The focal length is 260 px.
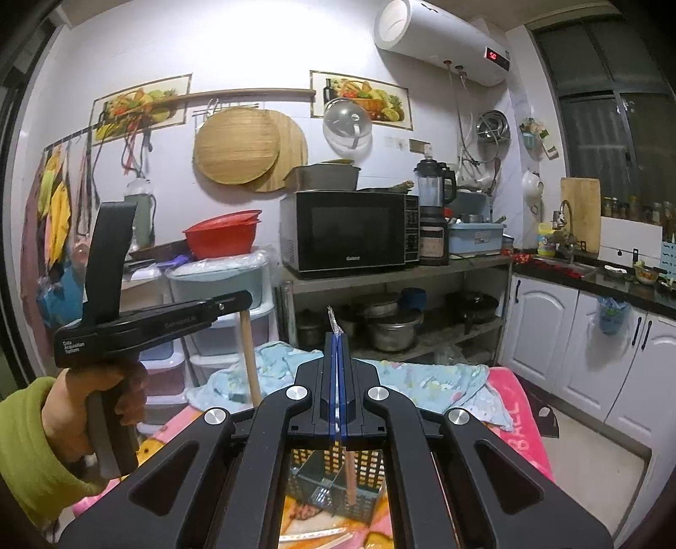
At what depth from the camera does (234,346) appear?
0.85 metres

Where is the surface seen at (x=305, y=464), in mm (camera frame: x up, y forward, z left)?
(-256, 286, 41)

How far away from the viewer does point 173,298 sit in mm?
776

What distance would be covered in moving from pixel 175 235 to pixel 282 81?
0.88 metres

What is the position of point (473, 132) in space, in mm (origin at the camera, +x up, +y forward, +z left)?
(973, 1365, -926)

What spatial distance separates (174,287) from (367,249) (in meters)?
0.67

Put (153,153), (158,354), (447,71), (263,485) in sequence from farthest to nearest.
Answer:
1. (447,71)
2. (153,153)
3. (158,354)
4. (263,485)

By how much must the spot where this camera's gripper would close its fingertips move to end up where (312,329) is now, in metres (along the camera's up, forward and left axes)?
(-0.187, 0.973, 0.099)

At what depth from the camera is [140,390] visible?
5.38 inches

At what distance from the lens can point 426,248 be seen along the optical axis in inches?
39.43

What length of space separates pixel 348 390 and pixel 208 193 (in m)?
1.14

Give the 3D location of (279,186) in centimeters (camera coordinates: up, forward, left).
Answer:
(39.5, 106.9, 24.5)

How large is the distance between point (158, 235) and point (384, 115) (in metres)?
1.28

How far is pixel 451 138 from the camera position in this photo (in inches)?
52.49

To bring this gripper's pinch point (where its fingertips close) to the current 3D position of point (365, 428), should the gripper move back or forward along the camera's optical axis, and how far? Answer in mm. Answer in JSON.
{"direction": "back", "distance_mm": 62}

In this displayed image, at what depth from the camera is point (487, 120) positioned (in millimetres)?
1242

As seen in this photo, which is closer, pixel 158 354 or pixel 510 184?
pixel 158 354

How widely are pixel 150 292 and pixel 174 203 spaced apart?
1.468 feet

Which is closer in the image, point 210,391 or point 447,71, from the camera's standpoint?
point 210,391

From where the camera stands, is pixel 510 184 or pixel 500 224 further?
pixel 510 184

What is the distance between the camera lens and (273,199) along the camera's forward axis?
1090 millimetres

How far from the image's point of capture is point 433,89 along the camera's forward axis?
1.23 m

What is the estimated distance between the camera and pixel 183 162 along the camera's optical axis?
3.017ft

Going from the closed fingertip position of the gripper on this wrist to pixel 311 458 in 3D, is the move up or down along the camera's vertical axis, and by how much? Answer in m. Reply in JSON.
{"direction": "down", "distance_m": 0.220}

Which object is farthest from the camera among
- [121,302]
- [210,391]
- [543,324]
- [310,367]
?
[543,324]

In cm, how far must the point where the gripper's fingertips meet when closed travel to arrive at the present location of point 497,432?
50.7

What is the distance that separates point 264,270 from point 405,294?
2.216 feet
